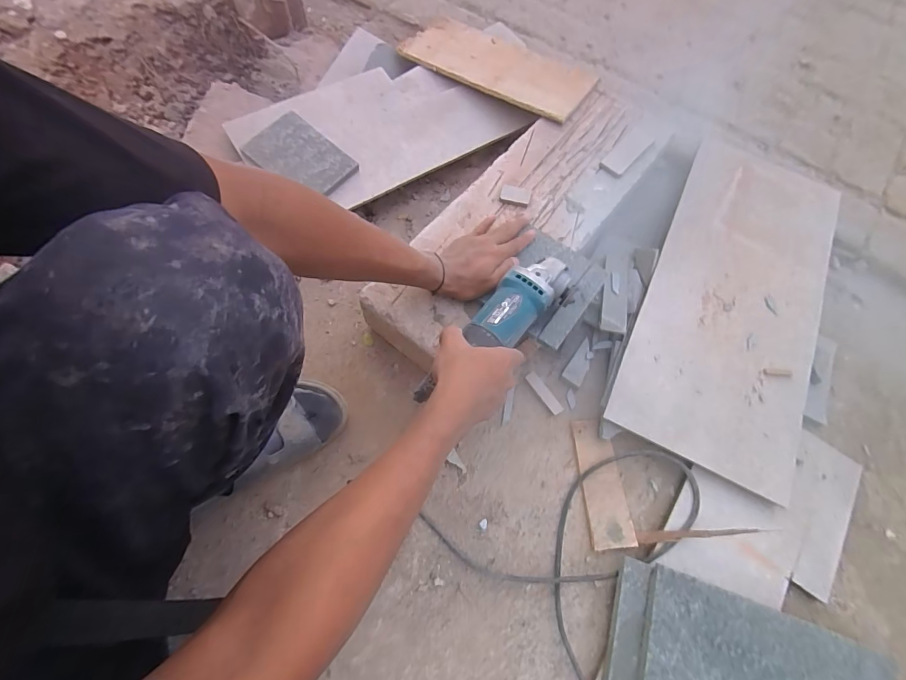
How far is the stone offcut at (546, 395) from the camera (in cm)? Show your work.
Edges: (528, 373), (559, 413)
Physical span ~ 7.6 cm
Apparent span = sqrt((559 - 528)**2 + (413 - 373)**2) = 51 px
Focal length ~ 400 px
Distance from the camera = focal length * physical span / apparent span = 400 * 7.6 / 51 = 59.6 cm
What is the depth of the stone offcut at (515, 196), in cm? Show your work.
Edges: (499, 192), (530, 199)
Physical span ~ 4.8 cm
Apparent span = sqrt((530 - 499)**2 + (199 - 192)**2) = 32 px
Distance from the camera = focal length * physical span / apparent span = 400 * 4.8 / 32 = 60.0 cm
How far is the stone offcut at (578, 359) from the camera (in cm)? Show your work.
Edges: (589, 339), (567, 382)
Physical span ~ 7.4 cm
Apparent span = sqrt((589 - 567)**2 + (382 - 339)**2) = 48 px
Distance from the camera = focal length * physical span / apparent span = 400 * 7.4 / 48 = 61.7 cm
